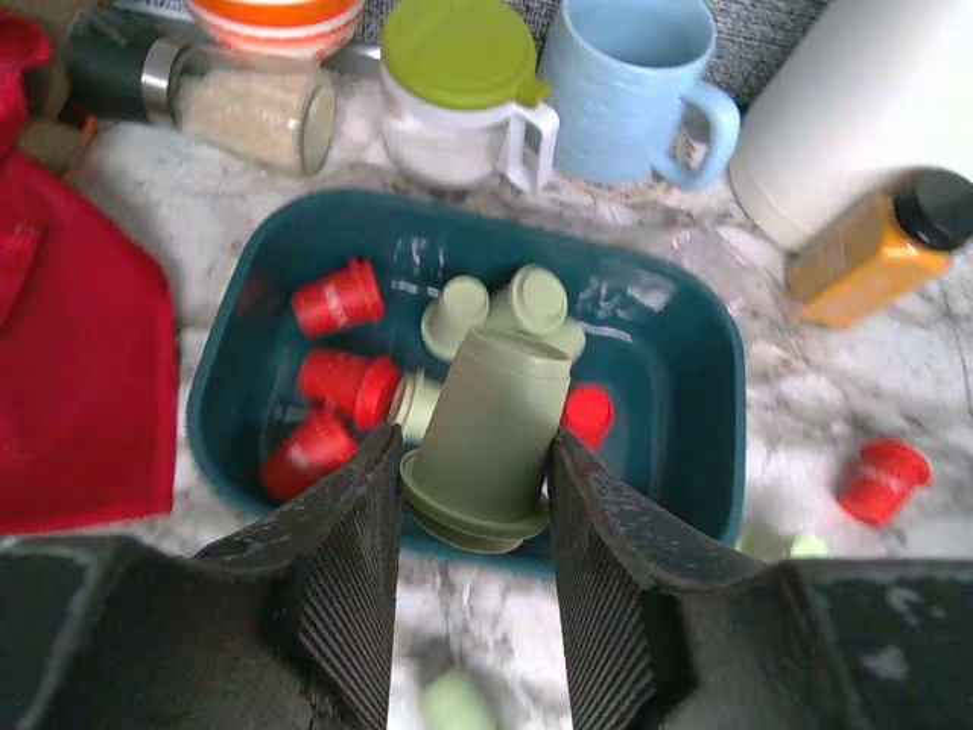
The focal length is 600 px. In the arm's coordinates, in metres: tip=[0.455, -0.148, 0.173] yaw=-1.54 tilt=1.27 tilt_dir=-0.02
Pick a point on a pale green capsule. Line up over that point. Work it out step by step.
Pale green capsule: pixel (487, 425)
Going straight down, the gripper lands at: (461, 438)
Gap right in the image ≈ 0.004 m
Gap up in the image ≈ -0.001 m
Image right, in the arm's axes = (cos(yaw), sin(yaw)) = (cos(-1.54), sin(-1.54)) = (0.031, -1.000)
Image up, in the arm's axes = (-sin(yaw), cos(yaw)) = (1.000, 0.031)
Move = gap right × image right + gap up × image up = 0.004 × (0.031, -1.000) + (-0.001) × (1.000, 0.031) = (-0.001, -0.004) m
New position = tip + move = (0.455, -0.148) + (-0.001, -0.004) = (0.454, -0.152) m
Length of the move = √((-0.001)² + (-0.004)²) = 0.004 m
Lined up before moving (within 0.02 m)? 0.004 < 0.02, so yes
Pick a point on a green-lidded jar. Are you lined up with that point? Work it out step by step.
Green-lidded jar: pixel (458, 78)
Going straight down, the gripper lands at: (461, 438)
Gap right in the image ≈ 0.006 m
Gap up in the image ≈ 0.215 m
Image right, in the arm's axes = (cos(yaw), sin(yaw)) = (cos(-1.54), sin(-1.54)) = (0.031, -1.000)
Image up, in the arm's axes = (-sin(yaw), cos(yaw)) = (1.000, 0.031)
Move = gap right × image right + gap up × image up = 0.006 × (0.031, -1.000) + 0.215 × (1.000, 0.031) = (0.215, 0.001) m
New position = tip + move = (0.455, -0.148) + (0.215, 0.001) = (0.670, -0.147) m
Length of the move = √(0.215² + 0.001²) = 0.215 m
Lined up (within 0.02 m)? 0.215 ≥ 0.02, so no
